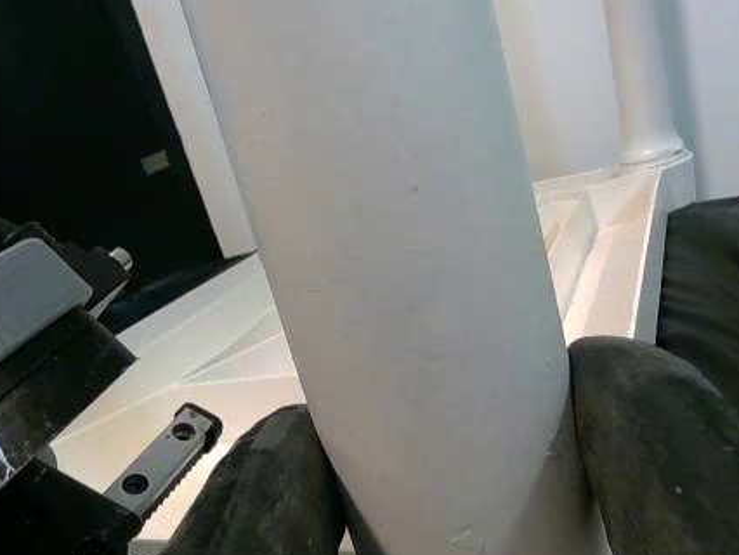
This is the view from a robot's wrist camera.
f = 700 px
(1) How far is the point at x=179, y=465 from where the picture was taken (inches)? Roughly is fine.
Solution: 6 inches
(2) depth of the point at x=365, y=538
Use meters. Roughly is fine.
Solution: 0.08 meters
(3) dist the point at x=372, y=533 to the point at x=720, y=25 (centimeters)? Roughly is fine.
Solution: 59 centimeters
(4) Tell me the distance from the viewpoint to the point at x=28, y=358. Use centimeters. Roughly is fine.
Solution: 9 centimeters
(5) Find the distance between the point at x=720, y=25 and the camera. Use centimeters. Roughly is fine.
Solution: 56 centimeters
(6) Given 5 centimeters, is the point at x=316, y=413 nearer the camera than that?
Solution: No
